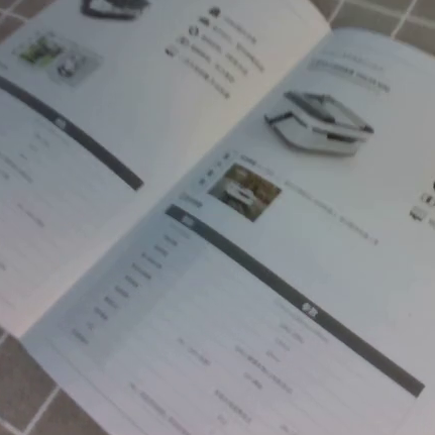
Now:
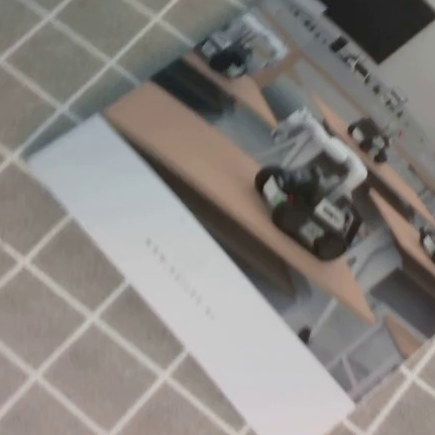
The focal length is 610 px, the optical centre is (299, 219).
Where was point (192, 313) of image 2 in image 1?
out of view
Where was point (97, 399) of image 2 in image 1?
out of view
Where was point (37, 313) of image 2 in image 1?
out of view
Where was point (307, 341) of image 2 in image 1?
out of view
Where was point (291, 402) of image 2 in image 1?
out of view
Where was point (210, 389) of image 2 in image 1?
out of view
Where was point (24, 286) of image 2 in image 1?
out of view
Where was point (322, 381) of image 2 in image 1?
out of view
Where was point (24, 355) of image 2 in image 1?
out of view
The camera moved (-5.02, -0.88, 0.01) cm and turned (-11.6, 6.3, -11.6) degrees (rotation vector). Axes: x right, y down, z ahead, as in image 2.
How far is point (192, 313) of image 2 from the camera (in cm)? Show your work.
Match in image 1: out of view, so can't triangulate
Estimated depth ~ 30.5 cm
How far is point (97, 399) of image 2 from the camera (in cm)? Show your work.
Match in image 1: out of view, so can't triangulate
Estimated depth ~ 29.8 cm
